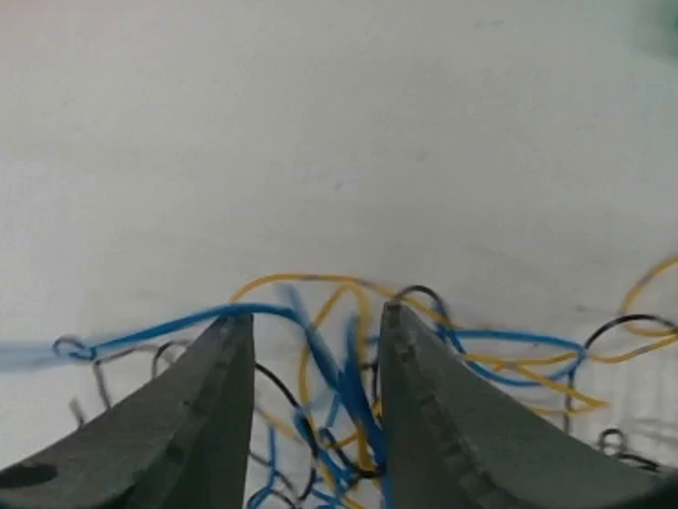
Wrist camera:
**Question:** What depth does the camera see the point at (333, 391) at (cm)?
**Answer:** 24.0 cm

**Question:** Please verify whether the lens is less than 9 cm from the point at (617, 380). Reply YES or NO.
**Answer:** NO

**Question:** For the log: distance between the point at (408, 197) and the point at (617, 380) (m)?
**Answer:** 0.081 m

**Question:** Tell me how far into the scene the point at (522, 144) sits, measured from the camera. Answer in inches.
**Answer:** 9.5 in

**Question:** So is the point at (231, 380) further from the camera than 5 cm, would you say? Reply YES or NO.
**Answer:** YES

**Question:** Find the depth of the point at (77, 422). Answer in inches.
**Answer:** 10.0 in

